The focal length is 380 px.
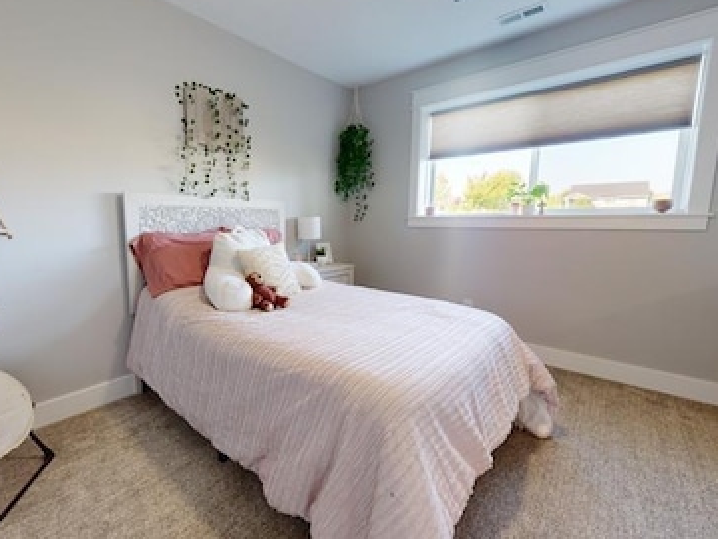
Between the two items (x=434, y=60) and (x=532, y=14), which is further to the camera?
(x=434, y=60)

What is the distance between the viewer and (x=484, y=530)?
150cm

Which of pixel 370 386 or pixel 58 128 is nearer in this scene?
pixel 370 386

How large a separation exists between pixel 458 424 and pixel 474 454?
0.15 metres

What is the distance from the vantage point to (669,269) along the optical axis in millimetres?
2726

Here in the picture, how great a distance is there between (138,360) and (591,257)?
3.03 meters

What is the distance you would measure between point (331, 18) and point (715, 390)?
3.27 metres

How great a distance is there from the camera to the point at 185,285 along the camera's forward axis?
6.63 ft

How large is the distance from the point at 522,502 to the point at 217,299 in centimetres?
157

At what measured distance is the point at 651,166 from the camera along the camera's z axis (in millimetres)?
2814

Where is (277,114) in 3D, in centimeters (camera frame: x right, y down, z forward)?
(-73, -128, 299)

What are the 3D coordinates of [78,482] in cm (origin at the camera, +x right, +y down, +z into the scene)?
(-123, 92, 143)

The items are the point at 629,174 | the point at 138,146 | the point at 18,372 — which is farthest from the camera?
the point at 629,174

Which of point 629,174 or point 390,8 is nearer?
point 390,8

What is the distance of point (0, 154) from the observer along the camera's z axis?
1.51 meters

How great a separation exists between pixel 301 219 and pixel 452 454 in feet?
7.97

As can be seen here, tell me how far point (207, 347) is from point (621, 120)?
294cm

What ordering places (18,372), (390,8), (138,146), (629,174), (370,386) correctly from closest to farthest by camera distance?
(370,386) → (18,372) → (138,146) → (390,8) → (629,174)

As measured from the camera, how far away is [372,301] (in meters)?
2.12

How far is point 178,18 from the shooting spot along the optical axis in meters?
2.18

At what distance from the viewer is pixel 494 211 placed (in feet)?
10.8

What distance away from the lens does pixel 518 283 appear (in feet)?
10.4

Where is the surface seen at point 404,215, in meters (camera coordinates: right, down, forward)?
(0.34, -0.50, 3.62)
